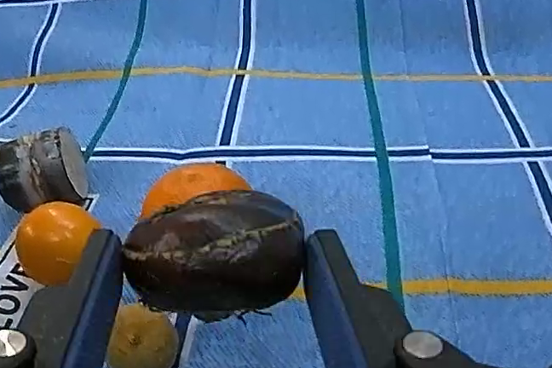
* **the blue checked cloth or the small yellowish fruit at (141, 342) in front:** the small yellowish fruit
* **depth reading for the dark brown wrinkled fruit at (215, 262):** 4 inches
